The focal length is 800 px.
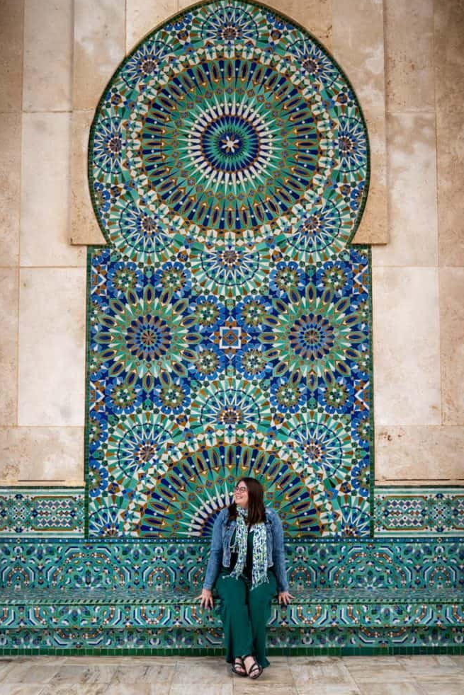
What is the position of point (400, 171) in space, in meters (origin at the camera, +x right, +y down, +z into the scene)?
(0.91, -0.95, 4.32)

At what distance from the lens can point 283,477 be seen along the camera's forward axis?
165 inches

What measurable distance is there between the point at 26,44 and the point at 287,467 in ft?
8.86

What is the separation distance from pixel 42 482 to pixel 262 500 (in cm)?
118

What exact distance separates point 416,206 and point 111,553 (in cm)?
244

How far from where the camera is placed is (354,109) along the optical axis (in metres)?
4.33

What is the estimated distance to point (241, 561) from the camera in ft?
12.3

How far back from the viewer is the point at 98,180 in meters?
4.31

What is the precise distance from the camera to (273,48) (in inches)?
172

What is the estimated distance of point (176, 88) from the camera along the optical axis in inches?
172

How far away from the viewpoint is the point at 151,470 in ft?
13.7

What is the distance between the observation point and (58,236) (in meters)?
4.28

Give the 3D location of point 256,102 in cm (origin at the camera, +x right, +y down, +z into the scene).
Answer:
(14, -134, 436)

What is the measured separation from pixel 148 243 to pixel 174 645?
204 centimetres

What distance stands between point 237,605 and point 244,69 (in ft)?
9.18

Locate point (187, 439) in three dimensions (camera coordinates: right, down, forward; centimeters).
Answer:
(-23, 48, 420)

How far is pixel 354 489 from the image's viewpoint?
13.7 ft

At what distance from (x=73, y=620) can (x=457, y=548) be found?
6.47 feet
